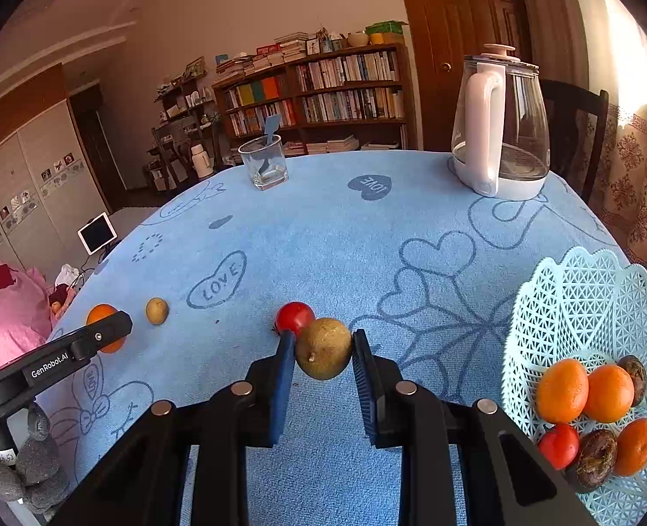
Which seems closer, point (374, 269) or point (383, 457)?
point (383, 457)

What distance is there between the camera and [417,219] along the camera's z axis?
28.0 cm

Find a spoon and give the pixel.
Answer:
(265,166)

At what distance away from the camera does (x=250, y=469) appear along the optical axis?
0.124m

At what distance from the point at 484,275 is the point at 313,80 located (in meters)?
1.955

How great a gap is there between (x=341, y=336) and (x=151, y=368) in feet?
0.632

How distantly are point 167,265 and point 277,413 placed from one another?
30.7 cm

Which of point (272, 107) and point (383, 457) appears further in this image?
point (272, 107)

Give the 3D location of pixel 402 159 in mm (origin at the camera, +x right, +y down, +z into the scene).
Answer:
(132, -174, 417)

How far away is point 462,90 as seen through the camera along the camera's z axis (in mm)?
279

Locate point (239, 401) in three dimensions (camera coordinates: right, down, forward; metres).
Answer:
(-0.024, 0.040, 0.067)

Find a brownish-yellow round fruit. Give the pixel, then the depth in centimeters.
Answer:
(324, 348), 11.1 centimeters

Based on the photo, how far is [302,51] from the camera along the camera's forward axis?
1.447 m

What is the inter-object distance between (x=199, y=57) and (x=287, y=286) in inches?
117.55

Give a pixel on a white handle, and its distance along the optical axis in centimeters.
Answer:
(498, 125), 22.8 centimeters

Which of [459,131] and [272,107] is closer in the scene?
[459,131]

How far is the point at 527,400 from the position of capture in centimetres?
10.9

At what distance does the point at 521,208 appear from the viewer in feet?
0.866

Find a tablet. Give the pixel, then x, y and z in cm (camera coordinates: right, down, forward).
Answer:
[97, 234], at (-129.1, -17.7, 112.6)

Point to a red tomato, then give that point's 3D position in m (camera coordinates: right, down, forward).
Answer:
[295,318], at (-0.020, 0.039, 0.187)

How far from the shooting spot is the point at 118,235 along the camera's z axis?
1.423m

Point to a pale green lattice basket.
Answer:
[586, 299]

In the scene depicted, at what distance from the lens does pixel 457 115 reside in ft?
1.043
